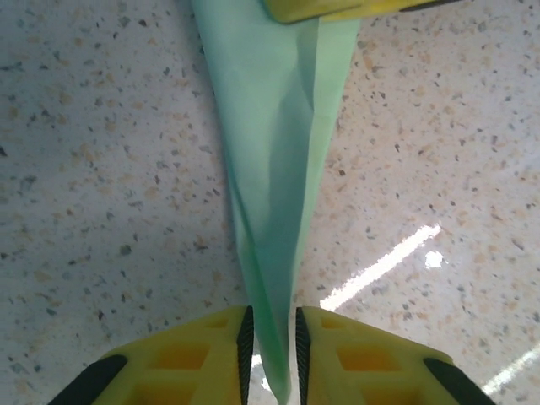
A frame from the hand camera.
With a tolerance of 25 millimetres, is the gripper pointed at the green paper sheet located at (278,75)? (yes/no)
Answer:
No
